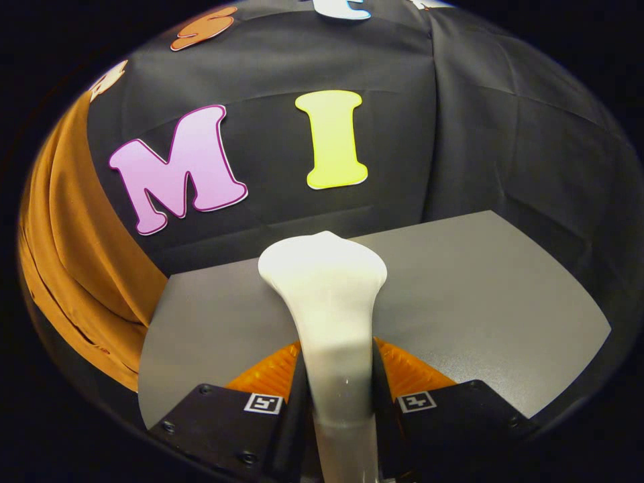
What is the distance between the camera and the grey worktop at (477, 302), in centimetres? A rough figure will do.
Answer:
16cm
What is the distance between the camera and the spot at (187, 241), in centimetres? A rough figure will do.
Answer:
55cm
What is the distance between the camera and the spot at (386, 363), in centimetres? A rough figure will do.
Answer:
10cm
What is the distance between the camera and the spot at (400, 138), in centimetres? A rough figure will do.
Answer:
60cm
